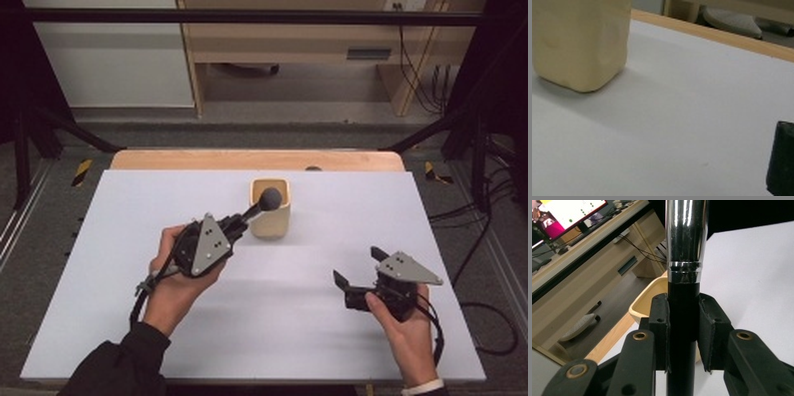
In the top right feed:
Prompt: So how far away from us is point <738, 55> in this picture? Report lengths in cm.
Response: 39.2 cm.

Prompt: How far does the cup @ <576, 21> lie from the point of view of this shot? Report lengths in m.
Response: 0.233 m.

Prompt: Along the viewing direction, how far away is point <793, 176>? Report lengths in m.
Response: 0.091 m.

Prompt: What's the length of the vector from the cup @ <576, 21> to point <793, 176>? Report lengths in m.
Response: 0.199 m.

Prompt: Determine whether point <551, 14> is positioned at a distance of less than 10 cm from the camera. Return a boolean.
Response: False

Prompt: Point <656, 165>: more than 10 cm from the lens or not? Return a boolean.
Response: True

